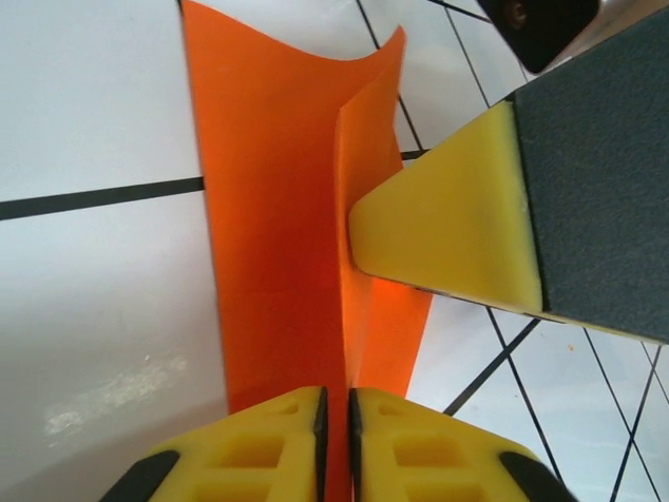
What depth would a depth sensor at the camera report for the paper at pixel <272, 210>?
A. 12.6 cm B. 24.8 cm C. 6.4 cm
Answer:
A
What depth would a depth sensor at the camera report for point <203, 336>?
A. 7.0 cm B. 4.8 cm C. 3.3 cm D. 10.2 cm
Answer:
D
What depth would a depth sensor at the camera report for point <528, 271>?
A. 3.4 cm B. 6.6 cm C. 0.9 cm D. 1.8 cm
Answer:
B
